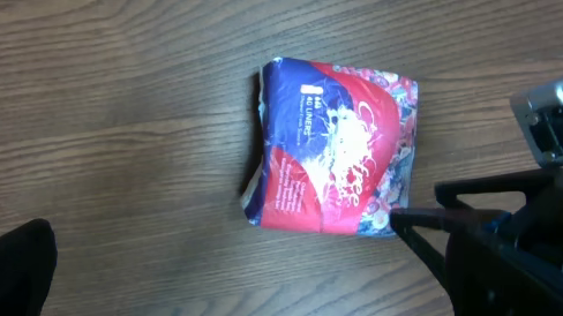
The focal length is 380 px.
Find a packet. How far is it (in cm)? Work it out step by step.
Pixel: (342, 149)
Endpoints: (320, 232), (343, 66)
Apparent span = sqrt((343 - 320)**2 + (232 - 66)**2) = 168 px
Actual span ~ 13.0 cm
Depth = focal length * actual span / apparent span = 380 * 13.0 / 168 = 29.4 cm
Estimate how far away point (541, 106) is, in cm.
18.1
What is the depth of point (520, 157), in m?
0.359
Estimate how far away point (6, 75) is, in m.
0.325
